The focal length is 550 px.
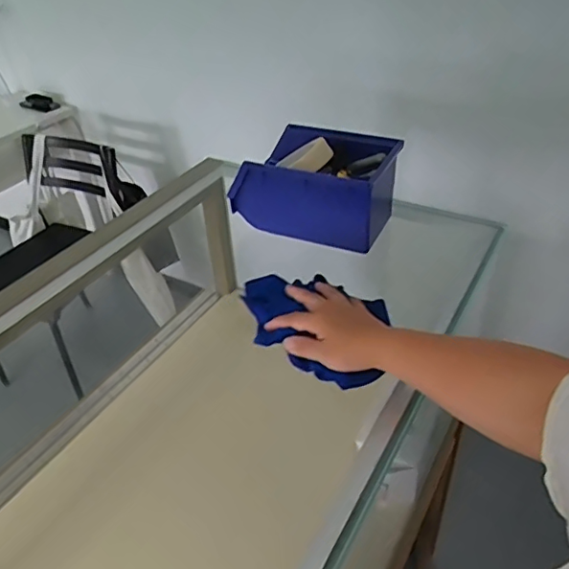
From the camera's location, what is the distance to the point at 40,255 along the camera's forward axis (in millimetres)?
1768

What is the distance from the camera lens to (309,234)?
0.76 m

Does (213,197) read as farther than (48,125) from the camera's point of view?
No

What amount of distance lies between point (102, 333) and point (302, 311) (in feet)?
5.54

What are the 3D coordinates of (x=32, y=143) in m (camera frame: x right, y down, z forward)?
(-0.798, -0.447, 1.748)

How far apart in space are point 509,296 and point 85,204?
152.0 cm

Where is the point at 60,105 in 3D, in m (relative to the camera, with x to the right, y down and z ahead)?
(-0.815, -0.651, 2.016)

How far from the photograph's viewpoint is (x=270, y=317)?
63.4 cm

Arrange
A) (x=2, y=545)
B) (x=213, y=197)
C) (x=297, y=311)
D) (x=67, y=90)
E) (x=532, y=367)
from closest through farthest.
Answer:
(x=532, y=367)
(x=297, y=311)
(x=2, y=545)
(x=213, y=197)
(x=67, y=90)

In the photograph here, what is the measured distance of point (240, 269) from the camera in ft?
3.52

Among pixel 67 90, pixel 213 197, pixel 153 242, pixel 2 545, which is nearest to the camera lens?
pixel 2 545

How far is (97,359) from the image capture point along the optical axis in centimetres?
215.0

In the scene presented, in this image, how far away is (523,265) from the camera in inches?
57.32

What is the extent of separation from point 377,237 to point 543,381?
18.18 inches

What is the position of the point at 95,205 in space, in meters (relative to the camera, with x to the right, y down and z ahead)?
(-0.723, -0.302, 2.112)

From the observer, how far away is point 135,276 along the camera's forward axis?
1.73 m

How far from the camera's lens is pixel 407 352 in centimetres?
51.4

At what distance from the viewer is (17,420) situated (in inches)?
73.58

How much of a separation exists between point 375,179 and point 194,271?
4.495 feet

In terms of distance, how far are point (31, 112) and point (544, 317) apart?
182.5 cm

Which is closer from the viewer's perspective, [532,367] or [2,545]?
[532,367]

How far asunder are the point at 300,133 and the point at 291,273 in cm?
29.0
